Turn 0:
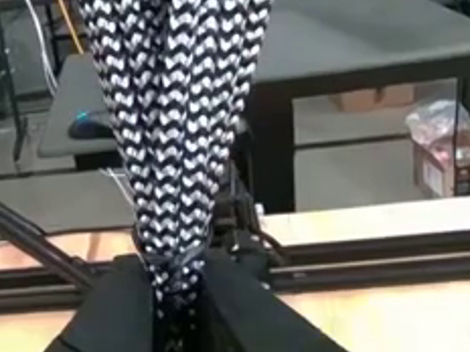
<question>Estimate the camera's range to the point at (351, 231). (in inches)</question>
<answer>35.6 inches.</answer>
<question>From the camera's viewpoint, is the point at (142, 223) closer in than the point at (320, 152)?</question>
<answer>Yes.</answer>
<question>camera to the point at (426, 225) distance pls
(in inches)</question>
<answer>35.6 inches.</answer>
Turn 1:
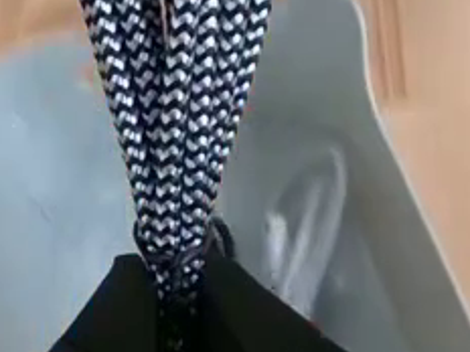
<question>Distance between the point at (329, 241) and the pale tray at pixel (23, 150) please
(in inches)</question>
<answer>5.6 inches.</answer>
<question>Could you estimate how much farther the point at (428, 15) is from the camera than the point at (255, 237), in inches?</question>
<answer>2.3 inches.</answer>
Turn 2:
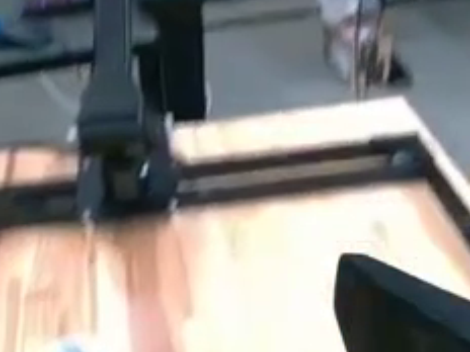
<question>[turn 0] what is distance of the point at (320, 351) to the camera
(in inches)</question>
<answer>2.9 inches.</answer>
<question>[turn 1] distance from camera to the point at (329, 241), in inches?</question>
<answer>10.4 inches.</answer>
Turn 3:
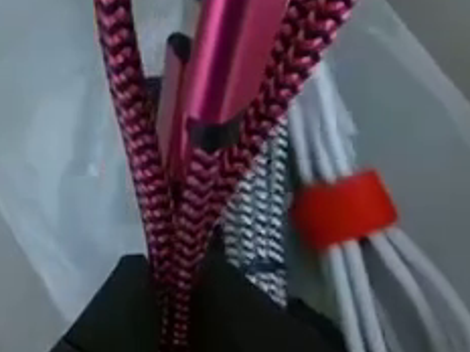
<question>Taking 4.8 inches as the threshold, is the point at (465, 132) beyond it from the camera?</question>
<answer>Yes.</answer>
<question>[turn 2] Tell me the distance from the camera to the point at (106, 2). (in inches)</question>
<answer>28.9 inches.</answer>
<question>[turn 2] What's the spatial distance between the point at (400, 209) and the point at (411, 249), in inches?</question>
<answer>2.7 inches.</answer>
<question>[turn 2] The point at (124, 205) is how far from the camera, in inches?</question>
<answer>32.1 inches.</answer>
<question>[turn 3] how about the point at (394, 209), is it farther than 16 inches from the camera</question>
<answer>No.</answer>
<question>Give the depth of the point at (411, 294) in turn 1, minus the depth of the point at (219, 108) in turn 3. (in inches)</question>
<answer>6.9 inches.</answer>
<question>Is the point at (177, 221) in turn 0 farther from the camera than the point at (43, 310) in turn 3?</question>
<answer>No.</answer>
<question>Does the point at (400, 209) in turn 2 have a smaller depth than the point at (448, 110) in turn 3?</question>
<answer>No.</answer>
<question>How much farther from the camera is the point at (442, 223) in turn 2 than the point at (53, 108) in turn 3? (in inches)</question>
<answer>24.6 inches.</answer>
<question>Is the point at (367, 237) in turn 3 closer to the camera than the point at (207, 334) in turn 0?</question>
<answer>No.</answer>
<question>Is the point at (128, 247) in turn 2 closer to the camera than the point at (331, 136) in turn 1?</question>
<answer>No.</answer>
